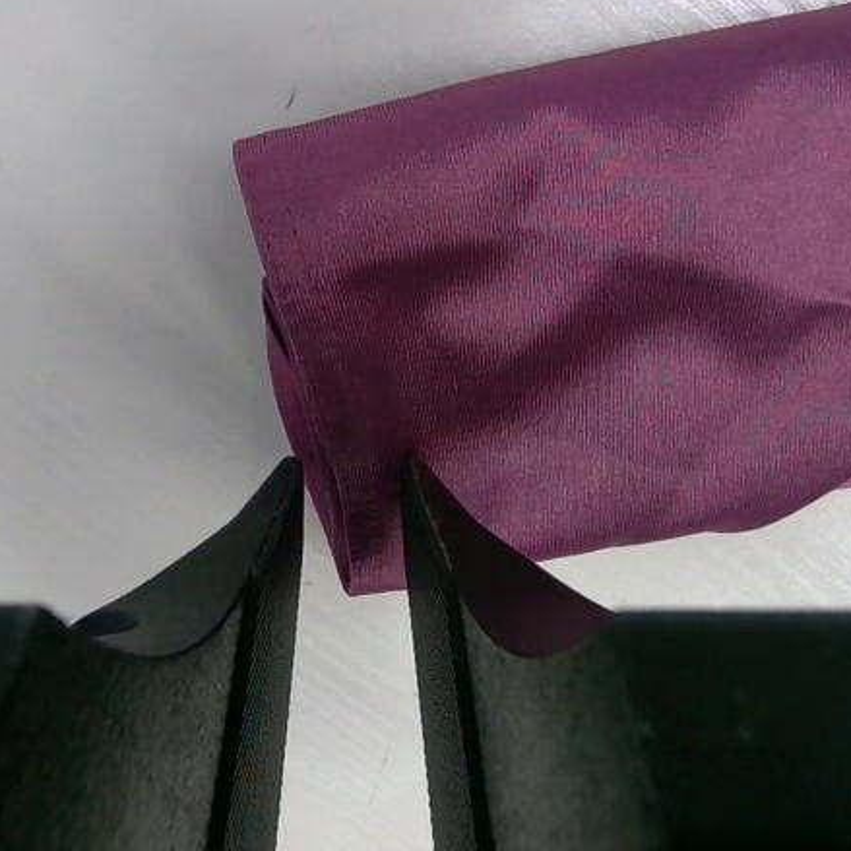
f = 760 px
Estimate the left/right move needed to align the gripper with the case.
right: 0.047 meters
Robot self-check: advance 0.031 meters in gripper direction; still short of the case?
no
